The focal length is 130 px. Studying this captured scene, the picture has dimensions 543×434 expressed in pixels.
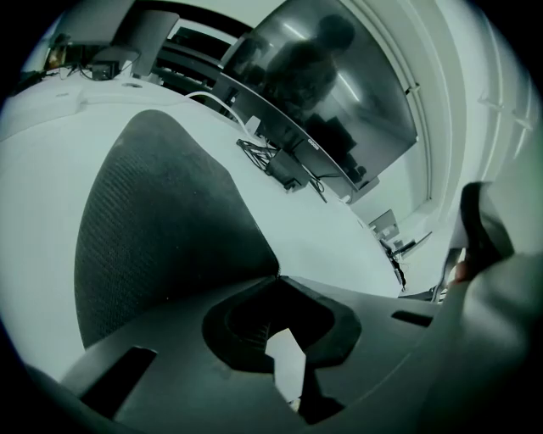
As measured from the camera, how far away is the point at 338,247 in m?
0.265

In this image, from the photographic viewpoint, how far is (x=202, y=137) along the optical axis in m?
0.193

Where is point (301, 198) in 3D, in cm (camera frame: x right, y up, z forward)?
(6.7, 4.0, 29.9)

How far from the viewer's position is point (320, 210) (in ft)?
1.085

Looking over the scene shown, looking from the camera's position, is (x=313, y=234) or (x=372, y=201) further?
(x=372, y=201)

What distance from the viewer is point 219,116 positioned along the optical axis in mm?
326

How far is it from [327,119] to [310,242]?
32.1 cm

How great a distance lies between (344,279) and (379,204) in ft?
4.635

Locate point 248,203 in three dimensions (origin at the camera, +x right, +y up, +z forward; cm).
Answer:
(-3.3, 1.6, 16.6)

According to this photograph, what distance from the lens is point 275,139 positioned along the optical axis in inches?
16.78

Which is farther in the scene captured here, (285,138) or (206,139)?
(285,138)

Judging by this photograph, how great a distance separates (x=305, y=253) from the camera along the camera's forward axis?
0.582ft

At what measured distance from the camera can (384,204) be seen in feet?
3.801

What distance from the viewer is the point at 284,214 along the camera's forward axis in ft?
0.677

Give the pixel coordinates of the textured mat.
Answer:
[162, 220]

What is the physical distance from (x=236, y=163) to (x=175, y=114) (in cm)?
18.6

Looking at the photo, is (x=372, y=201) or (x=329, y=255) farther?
(x=372, y=201)

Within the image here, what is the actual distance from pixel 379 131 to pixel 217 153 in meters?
0.471
